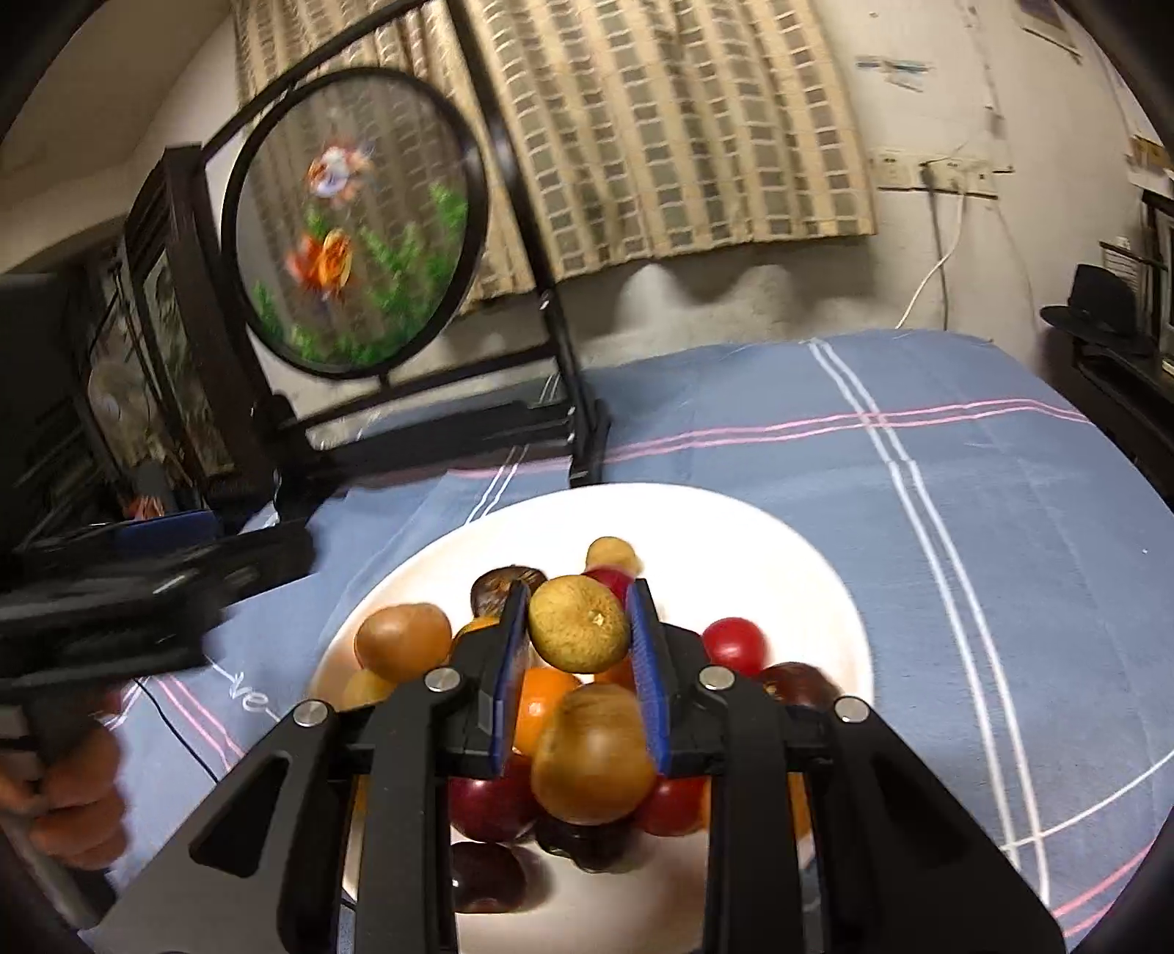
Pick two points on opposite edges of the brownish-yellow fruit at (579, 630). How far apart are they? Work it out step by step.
True size ≈ 2.5 cm
Endpoints: (579, 574), (579, 674)
Size in the image = 674 − 574 = 100 px
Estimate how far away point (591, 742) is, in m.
0.106
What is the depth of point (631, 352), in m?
0.998
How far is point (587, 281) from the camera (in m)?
0.914
